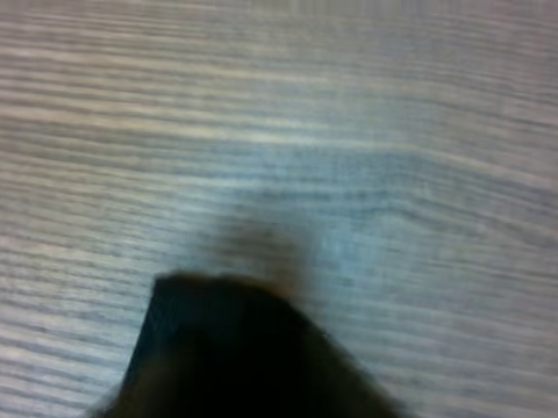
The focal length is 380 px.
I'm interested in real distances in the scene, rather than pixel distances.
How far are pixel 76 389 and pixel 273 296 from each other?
0.063m

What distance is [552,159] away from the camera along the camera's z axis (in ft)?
0.396

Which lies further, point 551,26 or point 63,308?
point 551,26

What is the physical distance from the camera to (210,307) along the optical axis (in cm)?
10.6

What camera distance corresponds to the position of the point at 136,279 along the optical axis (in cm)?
10.9

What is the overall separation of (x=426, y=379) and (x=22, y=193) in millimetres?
132

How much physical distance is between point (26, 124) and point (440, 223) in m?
0.134

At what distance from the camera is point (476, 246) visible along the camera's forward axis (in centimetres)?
11.5

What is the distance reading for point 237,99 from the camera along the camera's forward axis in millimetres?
121

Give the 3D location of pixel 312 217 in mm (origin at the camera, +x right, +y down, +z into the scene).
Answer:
(10, 3, 115)

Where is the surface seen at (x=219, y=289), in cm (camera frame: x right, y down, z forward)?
(-1.7, 2.3, 10.8)

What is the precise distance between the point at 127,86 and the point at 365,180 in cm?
8.3

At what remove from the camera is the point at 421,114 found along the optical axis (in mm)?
122

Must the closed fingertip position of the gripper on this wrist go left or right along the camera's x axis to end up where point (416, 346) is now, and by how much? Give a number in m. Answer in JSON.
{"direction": "right", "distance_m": 0.046}

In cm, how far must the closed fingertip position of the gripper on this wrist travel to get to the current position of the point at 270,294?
1.8

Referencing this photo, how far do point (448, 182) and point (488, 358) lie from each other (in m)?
0.051

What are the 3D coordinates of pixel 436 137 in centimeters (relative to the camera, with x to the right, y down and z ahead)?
(4.9, -2.2, 12.1)

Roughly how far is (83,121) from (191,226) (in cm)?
5.1

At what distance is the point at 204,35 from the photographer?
12.5 cm

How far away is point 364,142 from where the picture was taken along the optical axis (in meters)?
0.120

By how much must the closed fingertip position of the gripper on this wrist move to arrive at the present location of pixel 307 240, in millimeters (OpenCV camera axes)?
(16, -25, 19)

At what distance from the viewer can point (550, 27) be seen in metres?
0.129

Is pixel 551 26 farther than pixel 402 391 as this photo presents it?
Yes
